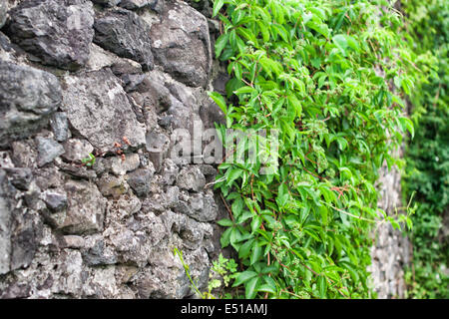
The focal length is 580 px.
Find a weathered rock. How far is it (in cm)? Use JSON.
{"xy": [101, 111], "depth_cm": 212.0}
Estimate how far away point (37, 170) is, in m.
1.94
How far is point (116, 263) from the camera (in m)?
2.15
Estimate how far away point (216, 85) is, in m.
2.64
